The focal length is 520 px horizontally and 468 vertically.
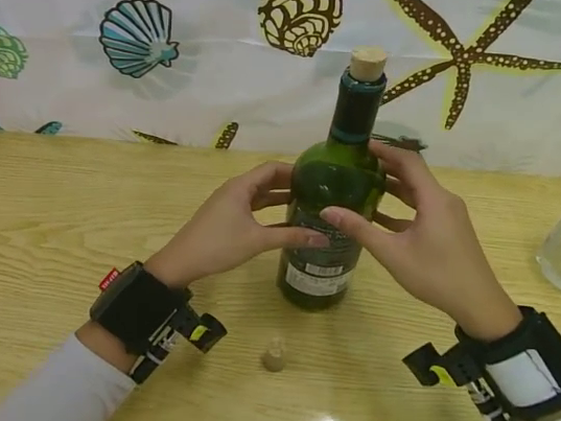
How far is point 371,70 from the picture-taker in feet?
1.036

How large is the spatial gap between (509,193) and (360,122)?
0.397 metres

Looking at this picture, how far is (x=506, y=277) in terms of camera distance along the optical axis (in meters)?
0.595

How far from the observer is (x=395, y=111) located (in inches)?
23.57

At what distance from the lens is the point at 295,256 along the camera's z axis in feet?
1.532

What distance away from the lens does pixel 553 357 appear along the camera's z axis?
1.105 ft

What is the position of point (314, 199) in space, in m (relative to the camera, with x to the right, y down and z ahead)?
(0.026, -0.011, 0.405)

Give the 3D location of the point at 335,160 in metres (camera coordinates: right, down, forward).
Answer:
(0.040, -0.042, 0.390)

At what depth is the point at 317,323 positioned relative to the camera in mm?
544

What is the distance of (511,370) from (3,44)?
0.583 m

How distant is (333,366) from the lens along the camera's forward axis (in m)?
0.509

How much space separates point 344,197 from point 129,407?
0.935ft

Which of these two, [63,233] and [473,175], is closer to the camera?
[63,233]

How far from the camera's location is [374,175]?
40.5cm

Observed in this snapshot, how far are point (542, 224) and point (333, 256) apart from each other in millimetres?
320

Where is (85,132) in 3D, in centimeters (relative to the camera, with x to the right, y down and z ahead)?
(-25.6, -11.3, 66.4)

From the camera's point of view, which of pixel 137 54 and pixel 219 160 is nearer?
pixel 137 54

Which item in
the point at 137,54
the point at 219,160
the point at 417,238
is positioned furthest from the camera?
the point at 219,160

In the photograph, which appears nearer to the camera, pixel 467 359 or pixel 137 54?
pixel 467 359

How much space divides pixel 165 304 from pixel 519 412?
23.9cm

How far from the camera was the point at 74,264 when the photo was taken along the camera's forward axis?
55.7 cm

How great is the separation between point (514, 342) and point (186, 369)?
0.295 m

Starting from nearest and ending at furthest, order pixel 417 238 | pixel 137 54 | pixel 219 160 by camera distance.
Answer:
pixel 417 238 < pixel 137 54 < pixel 219 160
